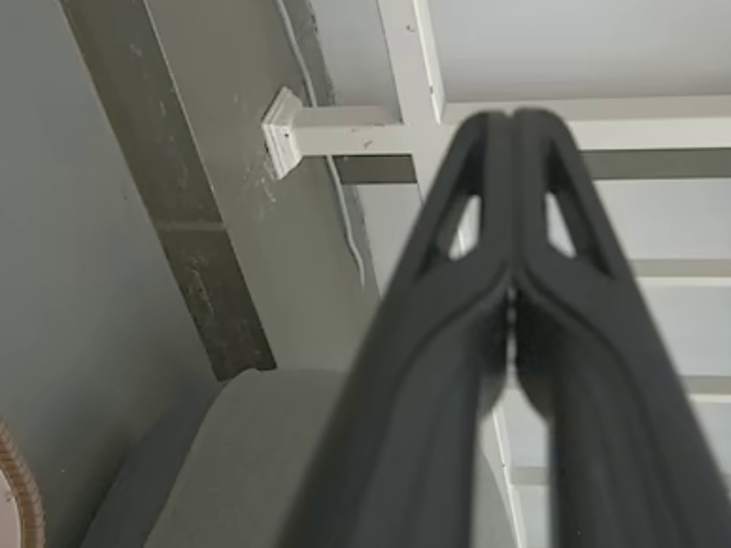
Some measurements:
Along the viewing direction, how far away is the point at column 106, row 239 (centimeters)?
About 84.6 centimeters.

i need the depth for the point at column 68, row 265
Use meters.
About 0.804 meters.

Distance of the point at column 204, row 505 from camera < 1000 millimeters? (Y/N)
Y.

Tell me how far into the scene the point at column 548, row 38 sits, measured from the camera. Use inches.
About 43.4 inches.

